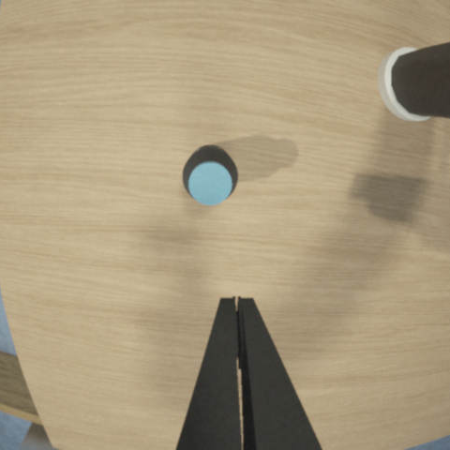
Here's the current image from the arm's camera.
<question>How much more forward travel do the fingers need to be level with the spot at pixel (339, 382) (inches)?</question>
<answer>5.3 in from the fingertips.</answer>
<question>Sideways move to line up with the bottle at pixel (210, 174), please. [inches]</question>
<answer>It's 0.5 in left.</answer>
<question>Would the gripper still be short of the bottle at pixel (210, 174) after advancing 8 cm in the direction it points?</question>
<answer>Yes.</answer>
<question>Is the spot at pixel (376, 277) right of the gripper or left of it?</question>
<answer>The spot at pixel (376, 277)? right.</answer>
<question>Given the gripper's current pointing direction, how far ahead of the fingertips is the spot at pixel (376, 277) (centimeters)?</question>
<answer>Looks like 18.8 cm.</answer>
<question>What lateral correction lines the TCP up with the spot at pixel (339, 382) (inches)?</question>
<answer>That's 7.5 in right.</answer>
